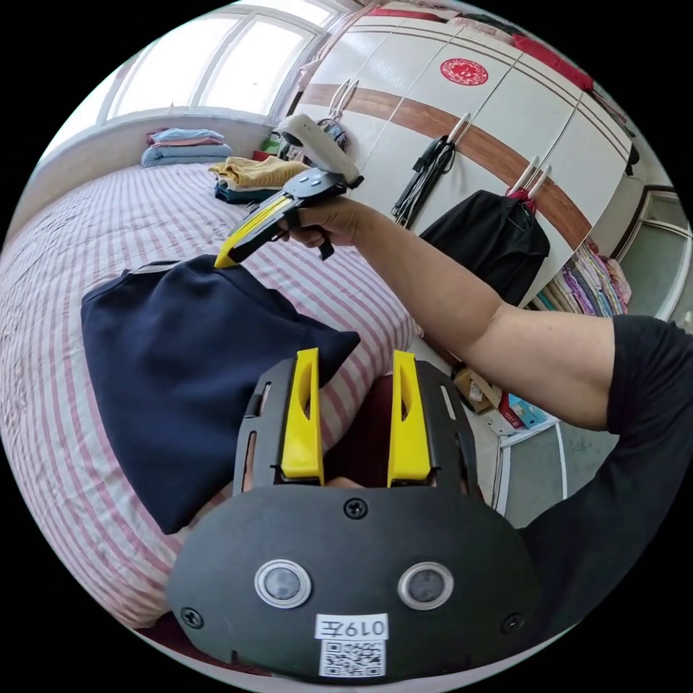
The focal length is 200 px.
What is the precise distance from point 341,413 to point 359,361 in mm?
95

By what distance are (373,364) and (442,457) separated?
0.30 m

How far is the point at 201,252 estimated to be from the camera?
334 millimetres

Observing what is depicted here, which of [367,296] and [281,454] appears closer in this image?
[281,454]

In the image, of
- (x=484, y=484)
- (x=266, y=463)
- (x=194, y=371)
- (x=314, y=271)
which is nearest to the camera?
(x=266, y=463)

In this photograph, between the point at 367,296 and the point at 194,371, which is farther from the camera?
the point at 367,296

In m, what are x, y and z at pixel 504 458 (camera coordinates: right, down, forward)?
(1.328, 0.926, 1.283)

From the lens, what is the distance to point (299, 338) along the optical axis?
9.73 inches

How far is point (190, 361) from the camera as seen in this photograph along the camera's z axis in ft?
0.61

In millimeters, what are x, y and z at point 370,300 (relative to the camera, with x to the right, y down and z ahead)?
(48, -113, 450)

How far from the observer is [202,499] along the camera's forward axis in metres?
0.12

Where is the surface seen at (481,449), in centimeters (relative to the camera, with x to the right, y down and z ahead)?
(105.6, 79.0, 130.7)

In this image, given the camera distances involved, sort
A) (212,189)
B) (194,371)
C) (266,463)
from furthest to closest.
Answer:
(212,189)
(194,371)
(266,463)

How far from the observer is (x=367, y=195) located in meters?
1.30

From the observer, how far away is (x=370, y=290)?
0.48 metres

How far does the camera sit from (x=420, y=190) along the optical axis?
1068mm

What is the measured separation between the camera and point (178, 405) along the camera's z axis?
156mm

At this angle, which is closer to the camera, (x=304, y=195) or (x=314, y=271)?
(x=304, y=195)

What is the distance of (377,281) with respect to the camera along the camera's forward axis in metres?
0.52

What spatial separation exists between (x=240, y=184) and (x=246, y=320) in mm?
618

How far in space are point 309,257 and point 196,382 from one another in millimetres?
397

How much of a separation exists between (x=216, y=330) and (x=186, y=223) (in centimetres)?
45.1

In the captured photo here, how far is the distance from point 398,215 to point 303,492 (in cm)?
160.7
